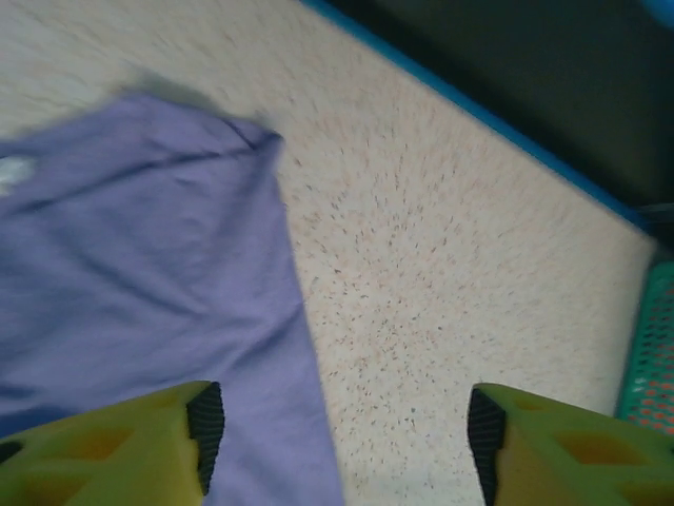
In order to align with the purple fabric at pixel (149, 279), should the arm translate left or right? left
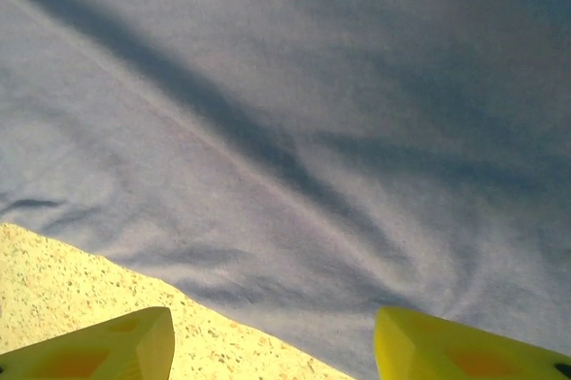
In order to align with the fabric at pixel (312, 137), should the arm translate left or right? right
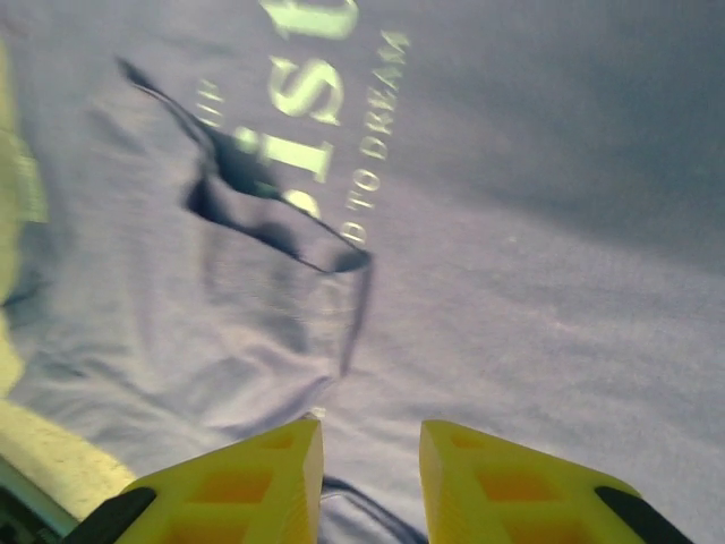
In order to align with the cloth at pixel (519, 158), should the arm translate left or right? right
